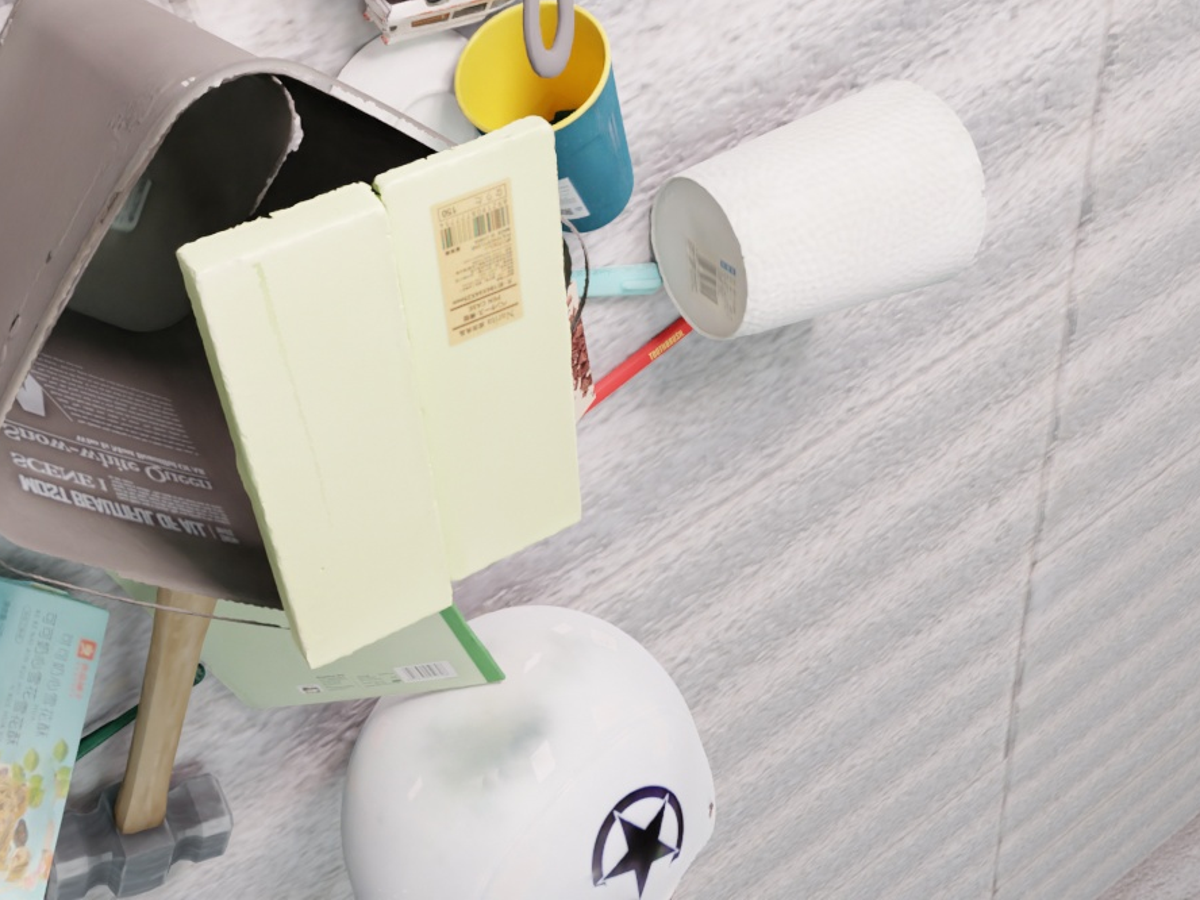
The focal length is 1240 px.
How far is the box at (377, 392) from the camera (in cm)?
44.6
